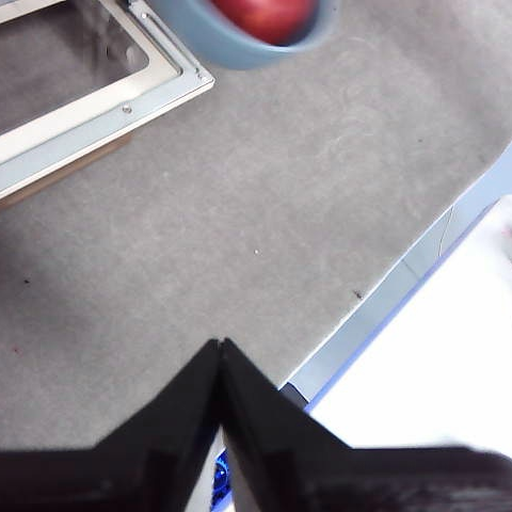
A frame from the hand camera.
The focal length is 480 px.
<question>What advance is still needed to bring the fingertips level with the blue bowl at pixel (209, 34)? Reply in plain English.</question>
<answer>206 mm more.</answer>
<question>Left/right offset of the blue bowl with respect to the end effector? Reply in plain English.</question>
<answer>It comes to 7 mm to the left.</answer>
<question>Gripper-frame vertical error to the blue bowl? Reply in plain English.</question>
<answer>93 mm up in the tool frame.</answer>
